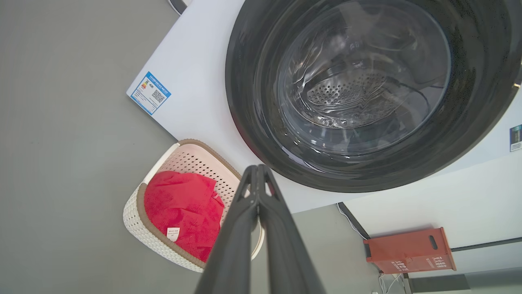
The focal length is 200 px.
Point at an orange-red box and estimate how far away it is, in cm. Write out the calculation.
Location: (410, 252)
Opposite edges: (406, 233), (412, 271)
Size in pixels = sqrt((412 - 406)^2 + (271 - 233)^2) = 38 px
Real size ≈ 34.4 cm
Distance from the camera = focal length * real size / size in pixels = 200 * 34.4 / 38 = 181.1 cm
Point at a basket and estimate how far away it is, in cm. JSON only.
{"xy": [189, 157], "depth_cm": 55.0}
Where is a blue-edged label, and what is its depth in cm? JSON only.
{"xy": [151, 94], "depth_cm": 53.9}
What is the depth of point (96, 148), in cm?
47.6
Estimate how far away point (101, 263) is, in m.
0.40
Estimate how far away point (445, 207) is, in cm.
147.4
